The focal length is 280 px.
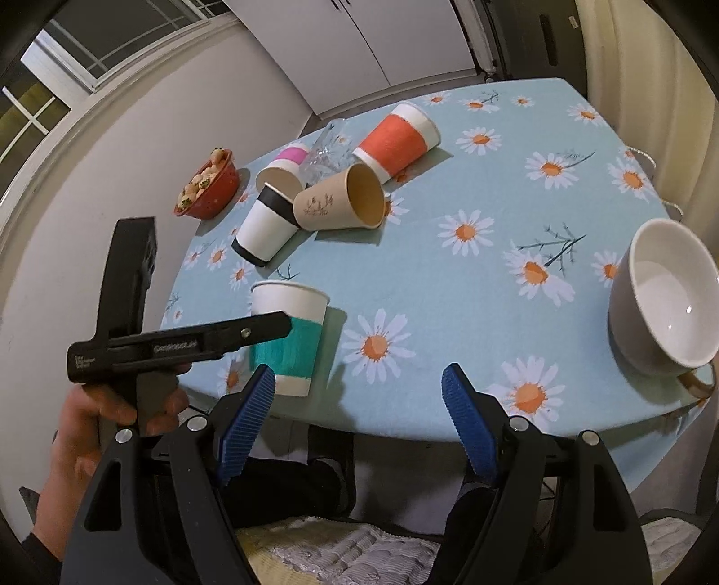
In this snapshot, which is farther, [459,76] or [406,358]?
[459,76]

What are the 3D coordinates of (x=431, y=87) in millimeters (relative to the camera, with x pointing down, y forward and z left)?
(-1169, 1143, -414)

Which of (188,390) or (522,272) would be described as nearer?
(522,272)

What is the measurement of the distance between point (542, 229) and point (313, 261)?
9.64 inches

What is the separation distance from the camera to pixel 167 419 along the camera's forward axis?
0.489ft

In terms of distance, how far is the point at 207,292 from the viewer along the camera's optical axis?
0.408 meters

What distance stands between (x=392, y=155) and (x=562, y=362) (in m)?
0.261

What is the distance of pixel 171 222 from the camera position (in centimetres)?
72.2

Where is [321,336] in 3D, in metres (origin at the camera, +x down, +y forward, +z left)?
(0.036, 0.265, 0.033)

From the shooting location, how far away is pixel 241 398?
0.089 m

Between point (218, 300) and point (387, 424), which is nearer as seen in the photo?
point (387, 424)

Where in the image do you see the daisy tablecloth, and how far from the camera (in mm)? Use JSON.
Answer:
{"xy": [450, 288], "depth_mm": 224}

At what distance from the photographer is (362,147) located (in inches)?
11.00

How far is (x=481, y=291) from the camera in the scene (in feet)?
0.686

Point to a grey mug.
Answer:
(661,297)

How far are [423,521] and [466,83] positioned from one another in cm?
178.2

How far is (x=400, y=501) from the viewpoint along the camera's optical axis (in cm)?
50.2

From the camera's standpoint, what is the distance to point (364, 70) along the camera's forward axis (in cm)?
113.6

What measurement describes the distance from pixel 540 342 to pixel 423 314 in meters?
0.100
